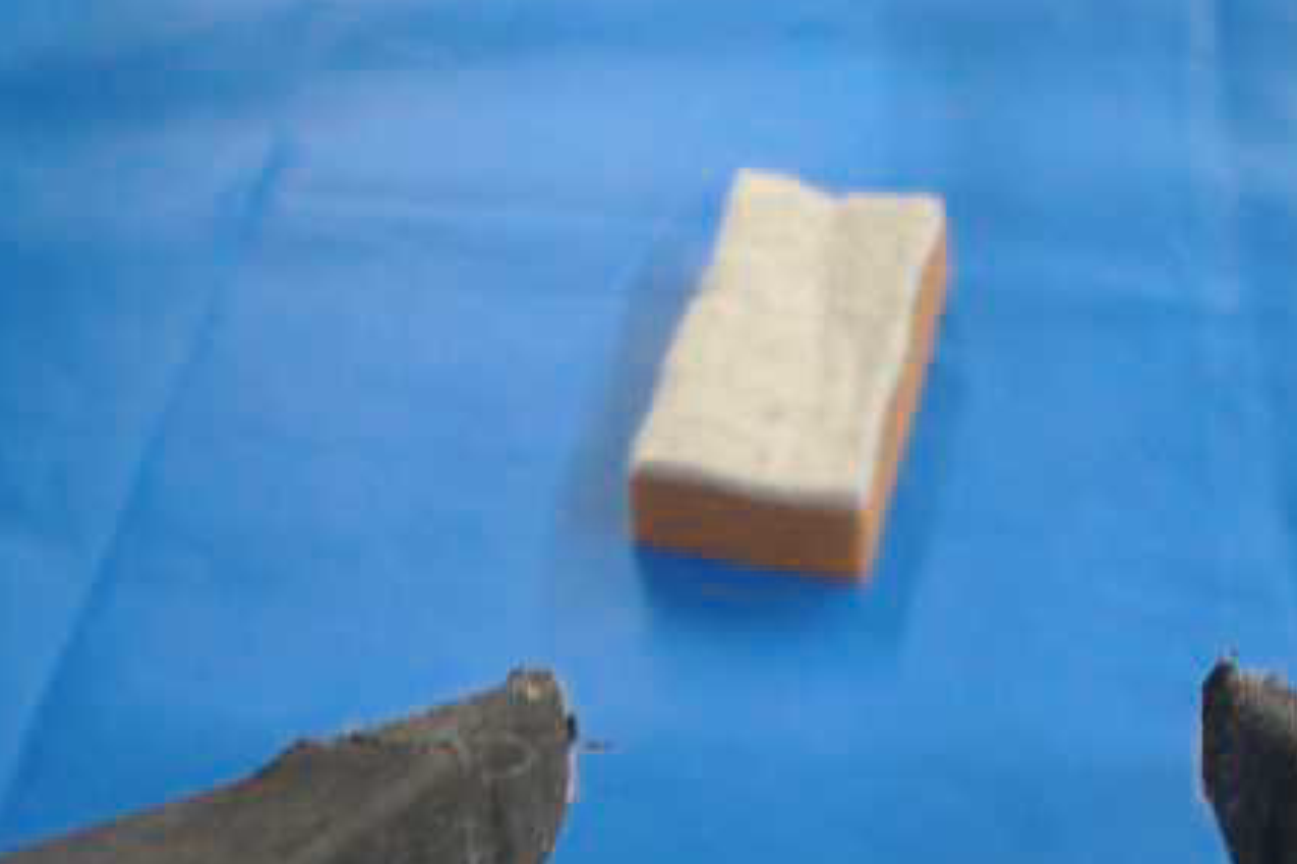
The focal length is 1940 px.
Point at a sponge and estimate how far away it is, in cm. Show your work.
Location: (798, 380)
Endpoints: (673, 339), (916, 408)
Size in pixels = √((916 − 673)² + (408 − 339)²) = 253 px
Physical size ≈ 6.1 cm
Distance = focal length × physical size / size in pixels = 1940 × 6.1 / 253 = 46.8 cm
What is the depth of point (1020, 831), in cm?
41.0
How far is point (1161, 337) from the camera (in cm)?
50.7
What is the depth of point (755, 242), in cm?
47.9
